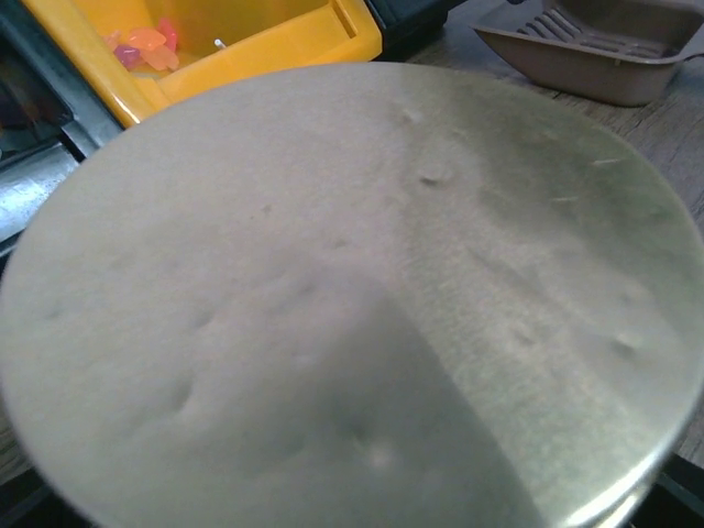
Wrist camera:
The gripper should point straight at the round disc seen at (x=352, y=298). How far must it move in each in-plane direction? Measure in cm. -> 0.1 centimeters to the left and 5.0 centimeters up
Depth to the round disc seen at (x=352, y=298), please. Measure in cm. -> around 4.3 centimeters
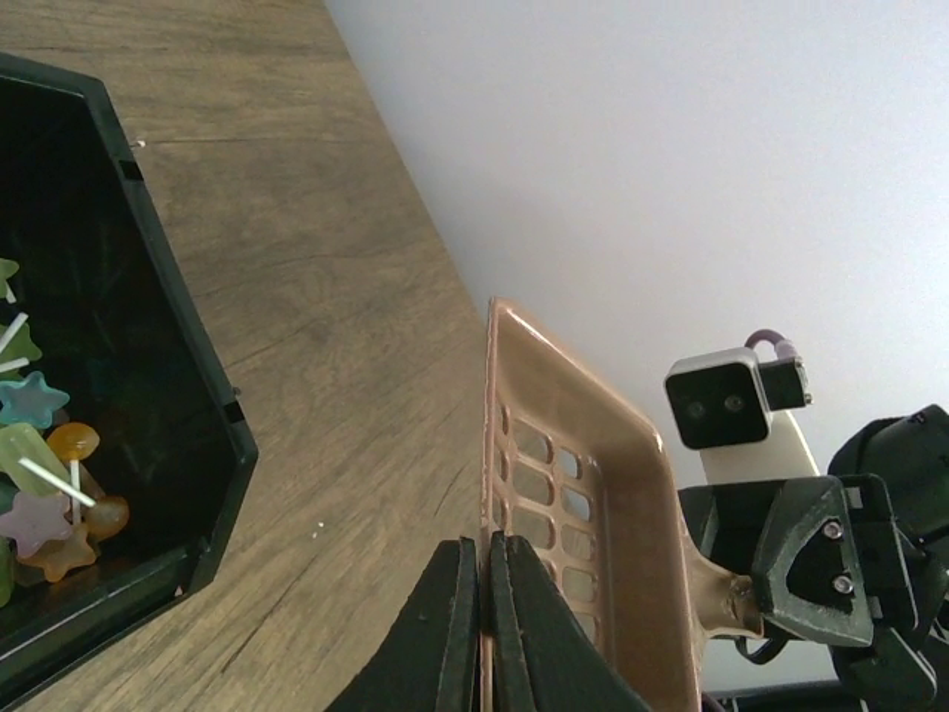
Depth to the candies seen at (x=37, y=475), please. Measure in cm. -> around 19.3 centimeters
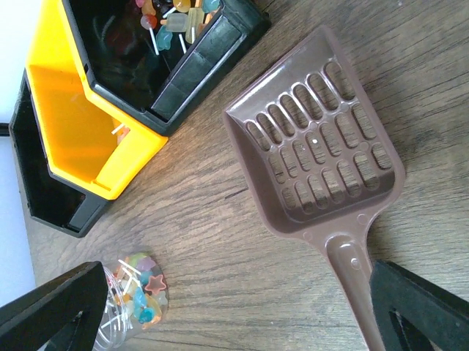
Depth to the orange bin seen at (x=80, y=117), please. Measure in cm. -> around 31.9 centimeters
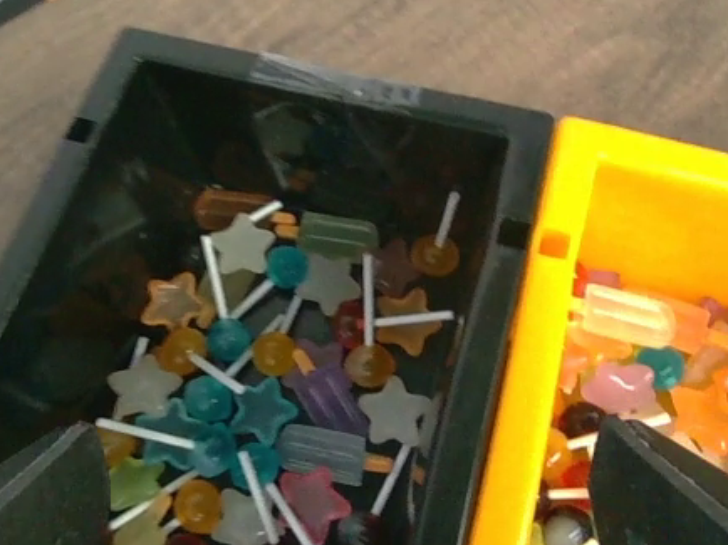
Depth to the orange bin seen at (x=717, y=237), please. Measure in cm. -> around 16.9 centimeters
